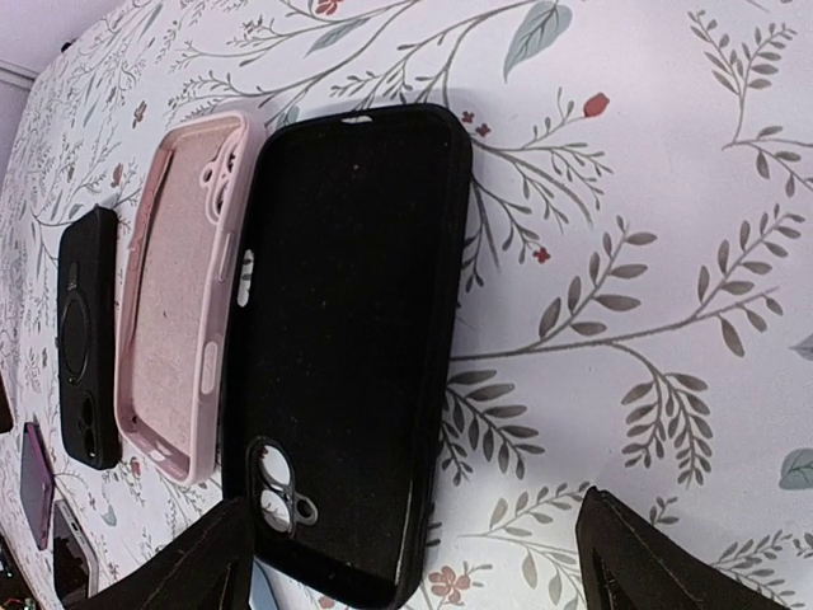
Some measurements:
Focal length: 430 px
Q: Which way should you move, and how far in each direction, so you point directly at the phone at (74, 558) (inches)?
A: Left by 10.2 inches; down by 7.3 inches.
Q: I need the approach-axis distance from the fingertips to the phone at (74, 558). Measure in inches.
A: Roughly 2.2 inches.
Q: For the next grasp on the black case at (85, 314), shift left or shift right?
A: Left.
